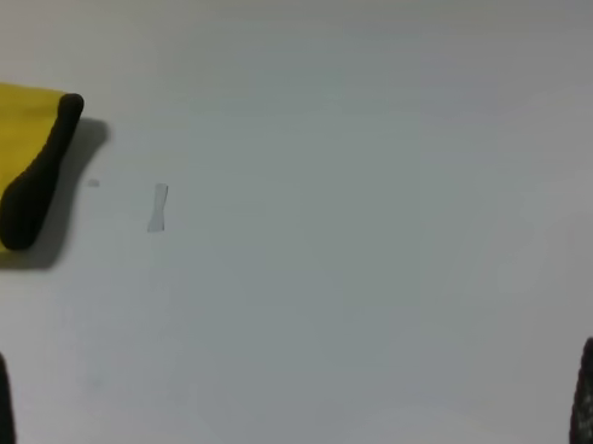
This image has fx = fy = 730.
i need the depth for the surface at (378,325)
416 mm

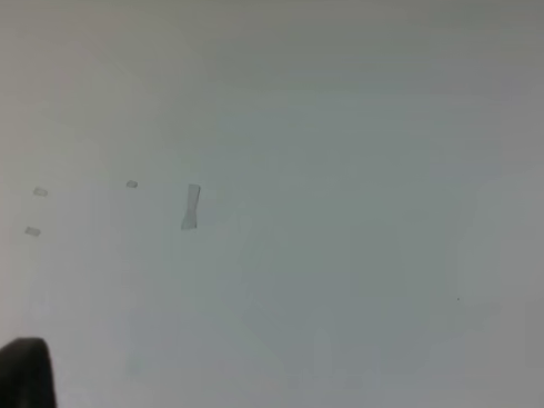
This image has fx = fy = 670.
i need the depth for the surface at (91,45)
607 mm

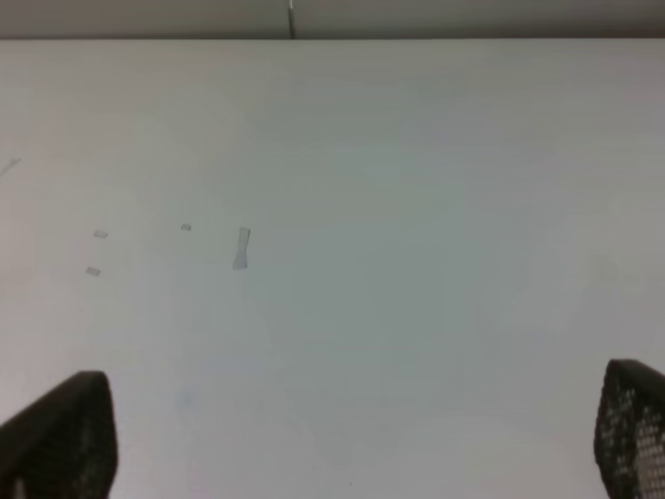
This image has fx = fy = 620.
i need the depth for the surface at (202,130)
567 mm

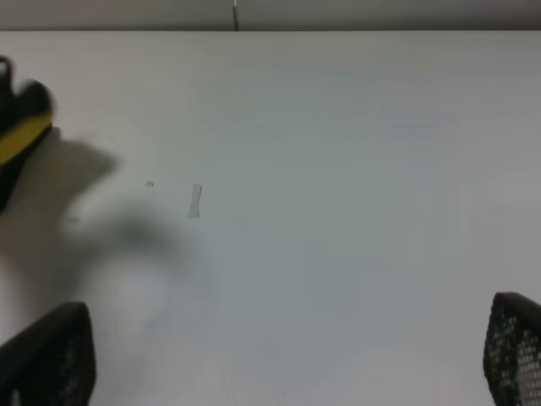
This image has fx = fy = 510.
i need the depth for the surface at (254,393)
359 mm

